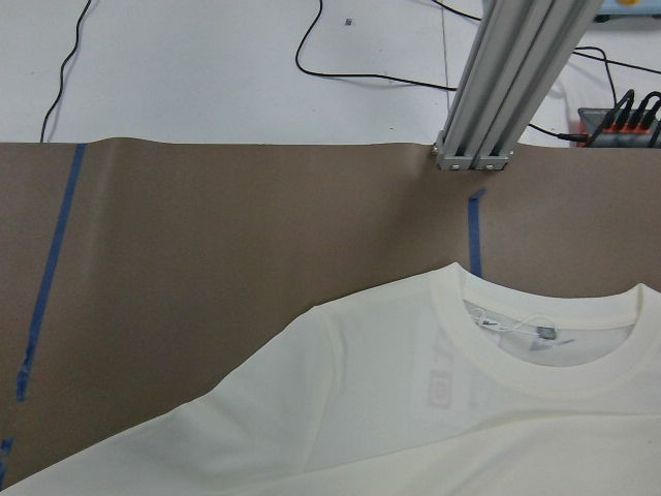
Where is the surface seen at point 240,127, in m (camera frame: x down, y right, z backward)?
(-0.155, -0.120, -0.624)

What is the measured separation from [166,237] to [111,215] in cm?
6.2

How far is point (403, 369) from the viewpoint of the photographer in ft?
1.330

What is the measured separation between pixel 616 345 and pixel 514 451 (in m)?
0.129

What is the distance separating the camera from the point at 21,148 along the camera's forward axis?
0.495m

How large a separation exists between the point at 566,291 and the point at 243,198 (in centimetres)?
31.3

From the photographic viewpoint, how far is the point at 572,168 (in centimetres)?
47.2

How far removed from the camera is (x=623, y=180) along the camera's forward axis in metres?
0.466

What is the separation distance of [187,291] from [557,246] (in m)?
0.344

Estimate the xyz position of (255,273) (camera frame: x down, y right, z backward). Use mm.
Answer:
(25, -70, -441)

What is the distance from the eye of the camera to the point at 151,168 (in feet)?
1.579

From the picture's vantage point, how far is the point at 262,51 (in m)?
0.671

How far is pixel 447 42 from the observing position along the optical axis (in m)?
0.668

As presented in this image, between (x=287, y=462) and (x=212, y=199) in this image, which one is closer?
(x=287, y=462)

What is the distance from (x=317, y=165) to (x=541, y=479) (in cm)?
33.6

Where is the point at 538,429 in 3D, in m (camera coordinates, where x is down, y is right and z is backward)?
(0.149, 0.169, -0.389)

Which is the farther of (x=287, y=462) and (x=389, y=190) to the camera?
(x=389, y=190)

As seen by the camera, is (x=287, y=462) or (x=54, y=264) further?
(x=54, y=264)

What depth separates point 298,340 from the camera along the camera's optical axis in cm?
41.7

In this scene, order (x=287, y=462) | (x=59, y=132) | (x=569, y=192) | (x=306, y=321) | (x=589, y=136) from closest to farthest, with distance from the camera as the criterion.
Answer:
(x=287, y=462) → (x=306, y=321) → (x=569, y=192) → (x=589, y=136) → (x=59, y=132)

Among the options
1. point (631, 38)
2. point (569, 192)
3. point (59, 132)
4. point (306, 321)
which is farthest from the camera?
point (631, 38)

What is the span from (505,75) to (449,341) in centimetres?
21.9

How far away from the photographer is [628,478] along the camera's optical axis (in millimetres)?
374
